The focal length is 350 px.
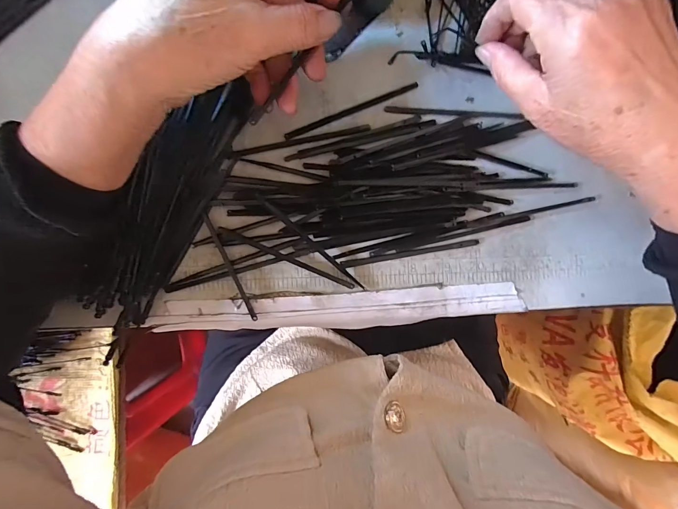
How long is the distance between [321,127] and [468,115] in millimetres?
105

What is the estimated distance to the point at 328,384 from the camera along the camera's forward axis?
9.36 inches

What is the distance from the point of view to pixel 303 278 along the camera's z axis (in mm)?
247

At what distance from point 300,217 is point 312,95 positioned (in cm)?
8.7

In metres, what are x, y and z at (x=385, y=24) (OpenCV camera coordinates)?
(0.032, -0.162, 0.254)

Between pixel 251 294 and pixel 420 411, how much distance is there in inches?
5.30

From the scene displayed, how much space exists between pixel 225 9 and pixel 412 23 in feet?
0.507

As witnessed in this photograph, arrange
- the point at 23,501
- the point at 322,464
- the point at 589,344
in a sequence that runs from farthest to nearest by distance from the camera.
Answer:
1. the point at 589,344
2. the point at 322,464
3. the point at 23,501

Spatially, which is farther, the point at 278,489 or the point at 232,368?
the point at 232,368

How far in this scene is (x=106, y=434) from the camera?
439 mm

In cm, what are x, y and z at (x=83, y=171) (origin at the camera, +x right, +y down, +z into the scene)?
(-12.1, -3.9, 16.3)

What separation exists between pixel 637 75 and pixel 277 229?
206mm

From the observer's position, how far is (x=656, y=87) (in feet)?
0.574

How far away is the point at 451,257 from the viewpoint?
25.7 cm

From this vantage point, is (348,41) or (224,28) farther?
(348,41)

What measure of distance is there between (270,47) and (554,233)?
0.746ft

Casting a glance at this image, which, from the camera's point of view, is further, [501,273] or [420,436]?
[501,273]

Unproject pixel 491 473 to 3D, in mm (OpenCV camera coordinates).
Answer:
(82, 118, 192)

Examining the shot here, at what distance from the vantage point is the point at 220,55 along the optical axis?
161mm

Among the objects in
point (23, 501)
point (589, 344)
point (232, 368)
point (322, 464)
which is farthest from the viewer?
point (589, 344)

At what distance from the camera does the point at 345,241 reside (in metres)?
0.248

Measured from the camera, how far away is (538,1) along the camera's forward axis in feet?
0.602

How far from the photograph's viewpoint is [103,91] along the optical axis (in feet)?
0.485
